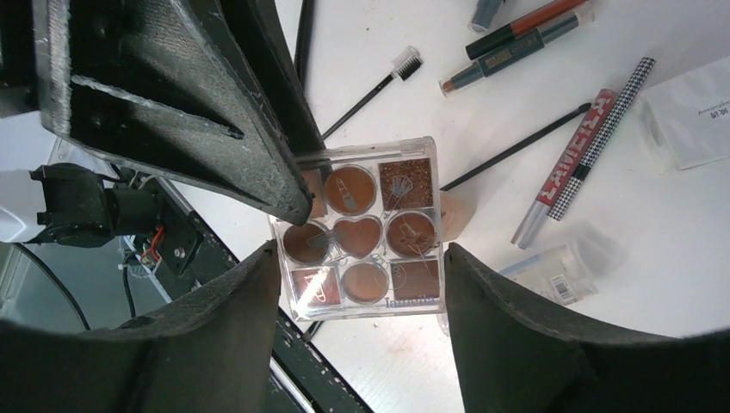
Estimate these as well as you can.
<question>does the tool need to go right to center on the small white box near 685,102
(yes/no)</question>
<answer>Yes</answer>
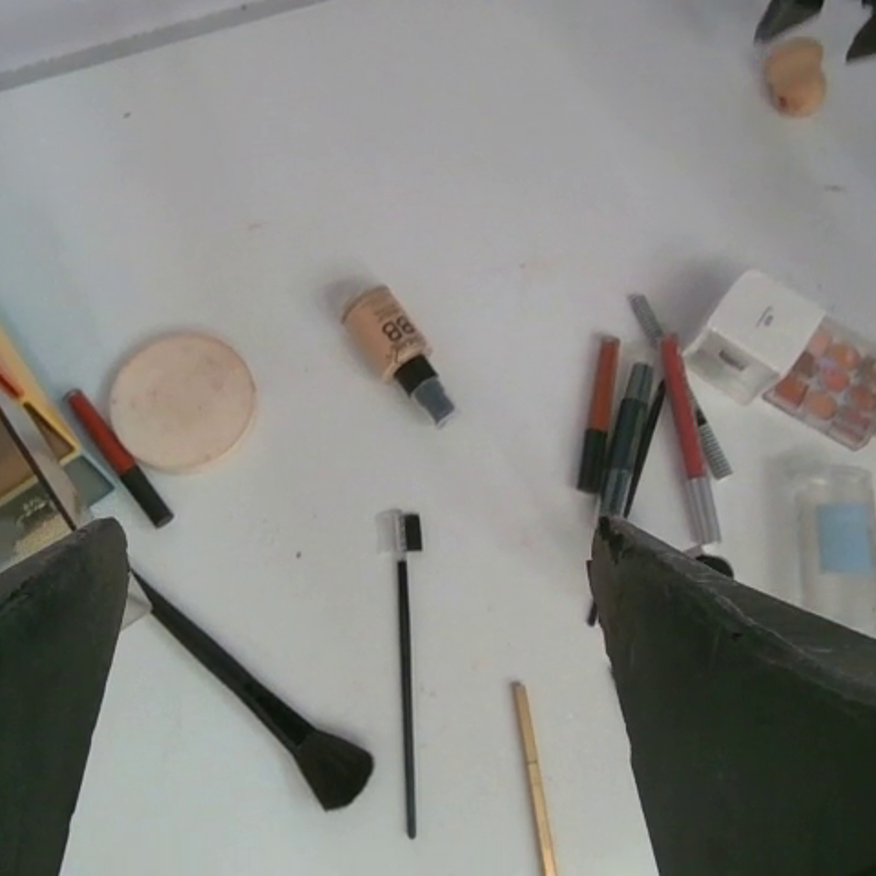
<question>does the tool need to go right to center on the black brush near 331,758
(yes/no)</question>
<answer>No</answer>
